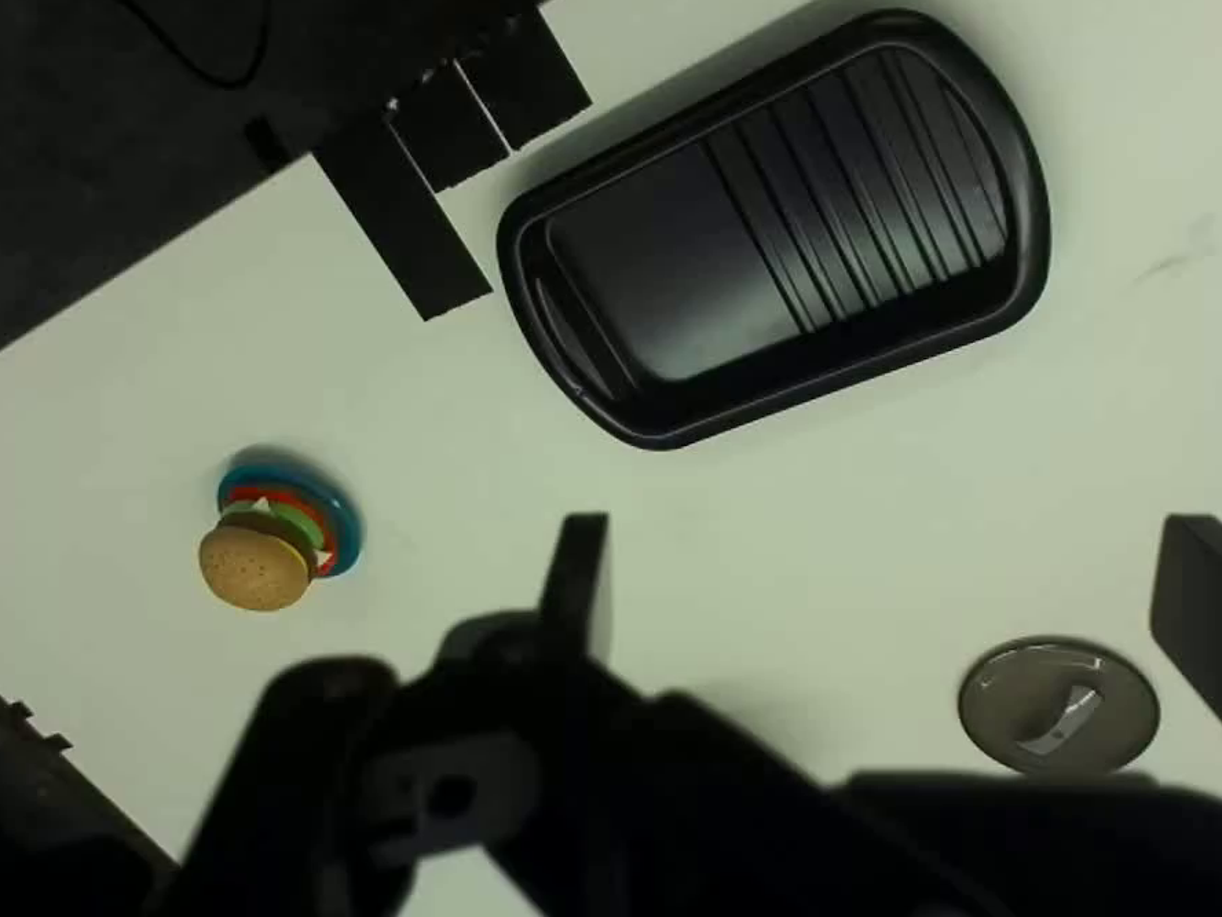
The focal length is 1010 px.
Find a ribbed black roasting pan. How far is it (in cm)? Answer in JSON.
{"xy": [787, 227], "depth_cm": 48.4}
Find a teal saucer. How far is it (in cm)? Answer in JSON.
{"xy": [347, 533], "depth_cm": 66.0}
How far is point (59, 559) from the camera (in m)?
0.758
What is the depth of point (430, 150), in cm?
51.4
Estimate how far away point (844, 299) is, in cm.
49.7
